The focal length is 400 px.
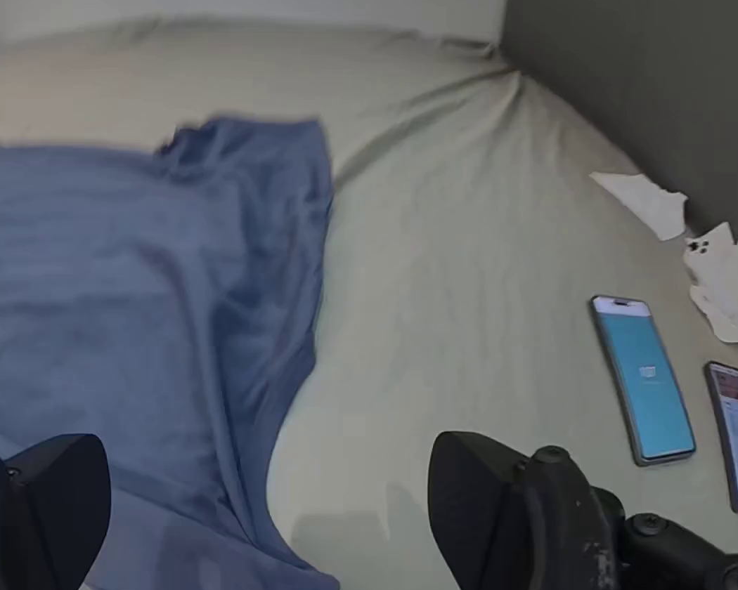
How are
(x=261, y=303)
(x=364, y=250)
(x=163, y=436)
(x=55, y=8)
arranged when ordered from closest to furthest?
1. (x=163, y=436)
2. (x=261, y=303)
3. (x=364, y=250)
4. (x=55, y=8)

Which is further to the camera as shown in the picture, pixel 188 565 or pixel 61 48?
pixel 61 48

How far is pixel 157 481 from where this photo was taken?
0.617 feet

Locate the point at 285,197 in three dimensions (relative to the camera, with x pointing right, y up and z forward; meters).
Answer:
(-0.082, 0.098, 0.384)

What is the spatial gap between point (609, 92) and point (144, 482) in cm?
96.0

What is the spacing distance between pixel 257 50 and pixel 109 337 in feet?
2.67

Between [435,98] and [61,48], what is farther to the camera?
[61,48]

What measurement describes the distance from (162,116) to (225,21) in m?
0.83

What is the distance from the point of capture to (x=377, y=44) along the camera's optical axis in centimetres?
95.7

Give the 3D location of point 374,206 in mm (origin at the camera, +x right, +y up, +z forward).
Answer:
(7, 89, 401)

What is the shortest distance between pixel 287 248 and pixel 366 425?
0.17 metres

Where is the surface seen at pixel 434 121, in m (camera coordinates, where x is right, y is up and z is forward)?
(0.111, 0.267, 0.588)

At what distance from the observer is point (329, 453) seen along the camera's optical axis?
0.743 feet

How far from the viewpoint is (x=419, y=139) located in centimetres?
53.2

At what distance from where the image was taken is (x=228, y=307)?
0.27 meters

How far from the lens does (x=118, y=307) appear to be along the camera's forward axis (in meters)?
0.26

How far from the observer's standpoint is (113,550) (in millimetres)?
154

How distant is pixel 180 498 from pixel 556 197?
52.0 cm

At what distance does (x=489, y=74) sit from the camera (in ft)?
2.93

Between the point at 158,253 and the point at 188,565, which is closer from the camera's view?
the point at 188,565

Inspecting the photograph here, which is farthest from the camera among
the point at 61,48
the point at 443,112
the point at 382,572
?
the point at 61,48

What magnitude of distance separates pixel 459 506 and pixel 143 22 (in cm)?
153.2

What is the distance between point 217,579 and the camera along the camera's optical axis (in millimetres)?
161
